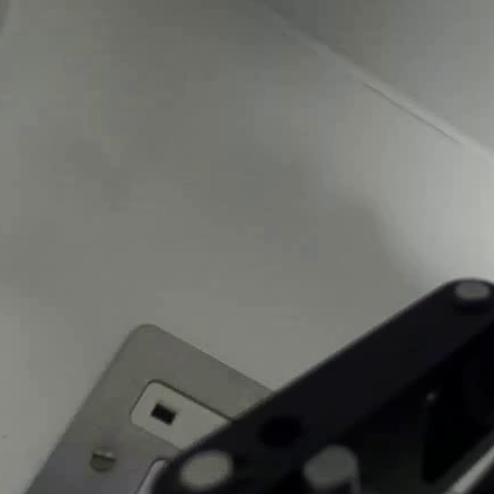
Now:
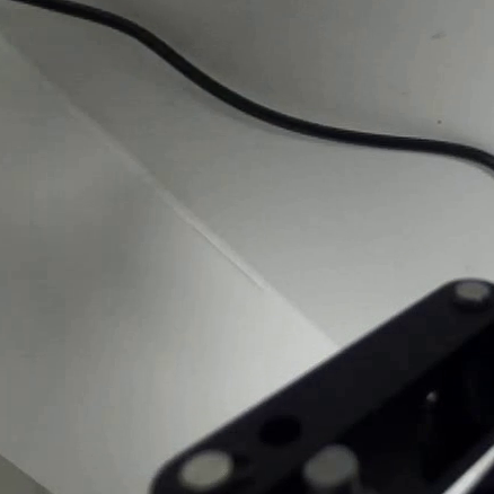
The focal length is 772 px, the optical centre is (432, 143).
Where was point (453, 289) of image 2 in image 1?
on the gripper
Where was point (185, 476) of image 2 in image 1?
on the gripper
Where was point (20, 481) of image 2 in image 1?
[212, 366]
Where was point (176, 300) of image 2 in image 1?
[357, 159]
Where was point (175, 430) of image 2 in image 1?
[383, 298]
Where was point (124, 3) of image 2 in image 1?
out of view
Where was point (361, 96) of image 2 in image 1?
out of view
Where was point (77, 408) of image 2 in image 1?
[263, 284]
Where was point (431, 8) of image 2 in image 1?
out of view
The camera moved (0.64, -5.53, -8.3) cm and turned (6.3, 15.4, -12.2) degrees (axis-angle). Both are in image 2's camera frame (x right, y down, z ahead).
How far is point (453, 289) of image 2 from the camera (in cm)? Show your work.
Match in image 1: it moves with the camera, so can't triangulate
Depth ~ 12.1 cm
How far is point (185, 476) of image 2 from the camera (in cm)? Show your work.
Match in image 1: it moves with the camera, so can't triangulate
Depth ~ 8.2 cm
